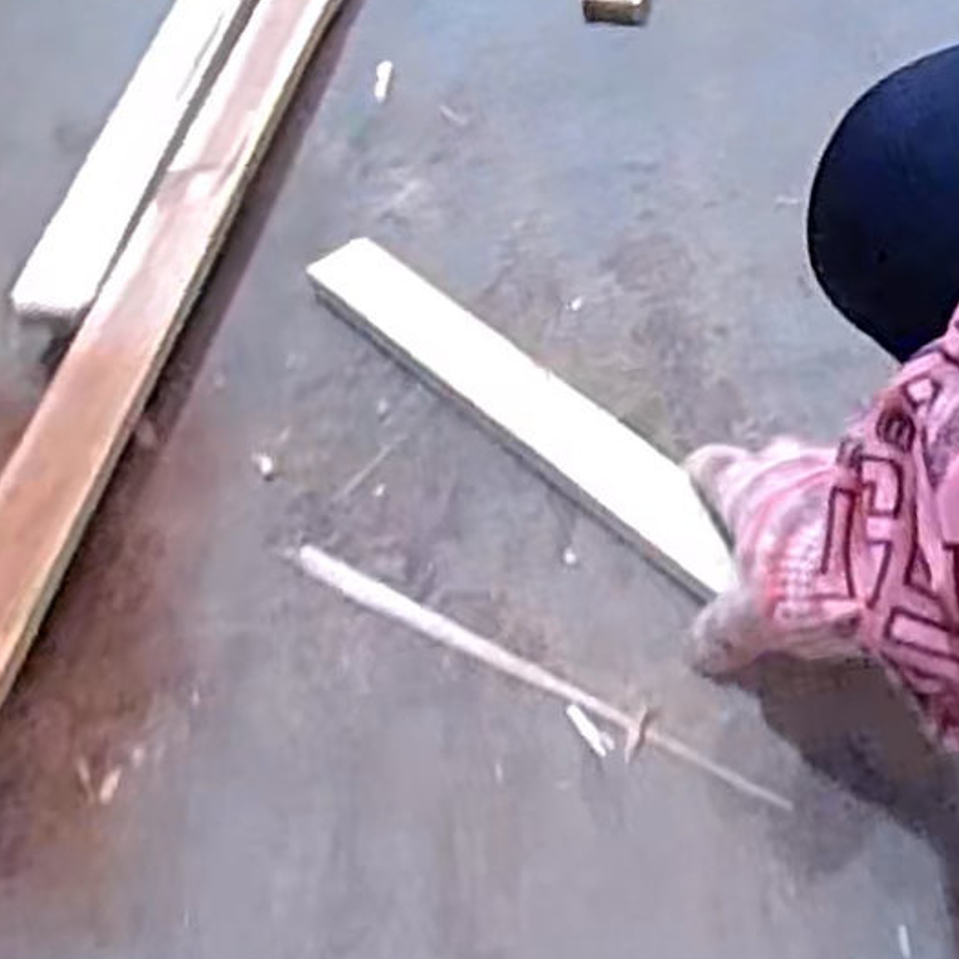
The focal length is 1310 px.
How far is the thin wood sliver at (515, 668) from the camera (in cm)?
55.0
